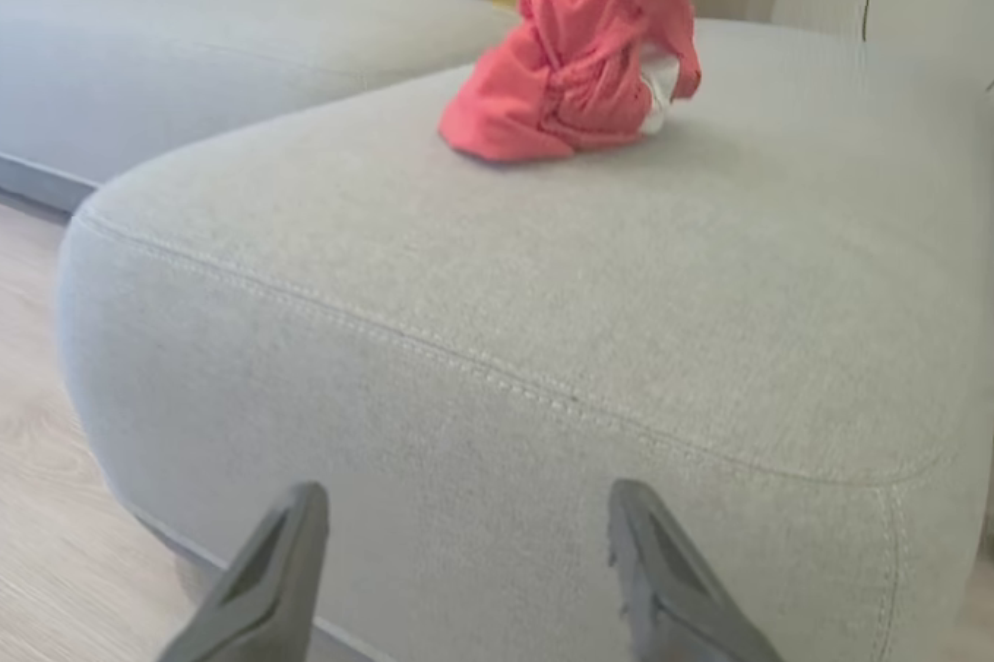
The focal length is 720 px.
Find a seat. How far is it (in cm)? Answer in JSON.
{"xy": [581, 349], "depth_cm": 32.0}
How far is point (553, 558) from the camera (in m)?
0.326
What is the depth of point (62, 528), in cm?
68.3
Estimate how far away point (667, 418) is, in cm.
29.7
